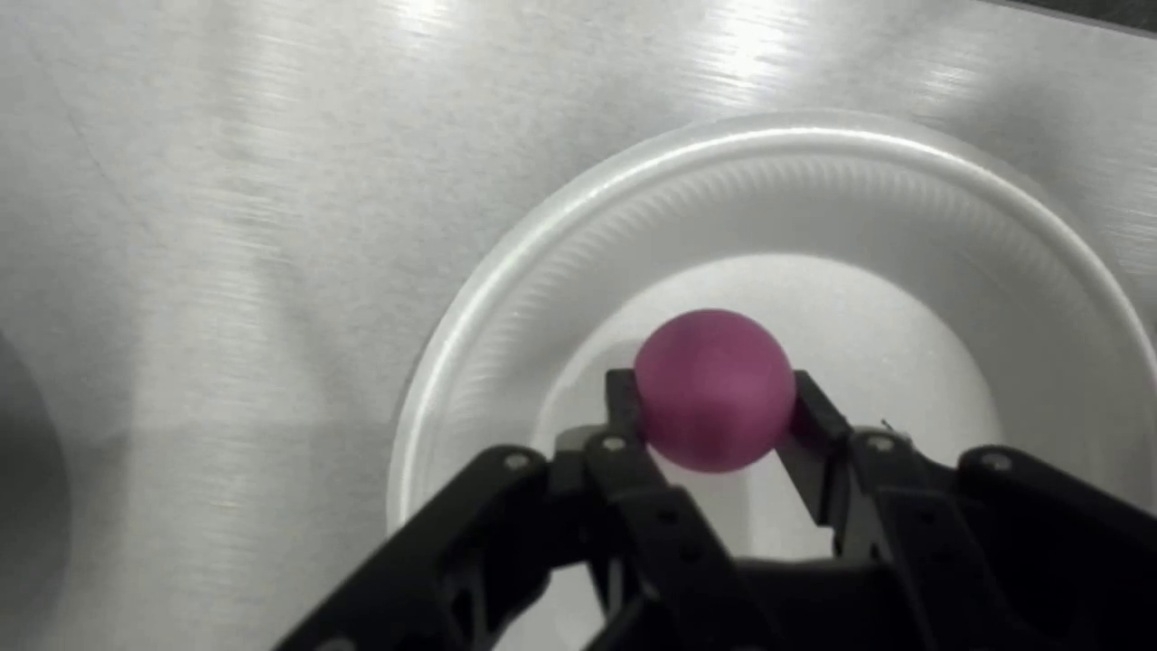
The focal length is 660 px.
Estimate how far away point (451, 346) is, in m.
0.17
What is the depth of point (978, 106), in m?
0.20
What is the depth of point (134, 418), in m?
0.20
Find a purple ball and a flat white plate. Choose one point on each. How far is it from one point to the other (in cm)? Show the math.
Purple ball: at (715, 389), depth ≈ 14.6 cm
Flat white plate: at (840, 131), depth ≈ 17.6 cm
Offset in the image plane ≈ 7.6 cm
Depth offset = 17.6 - 14.6 = 3.0 cm
Distance = √(offset in the image plane² + depth offset²) = √(7.6² + 3.0²) = 8.2 cm
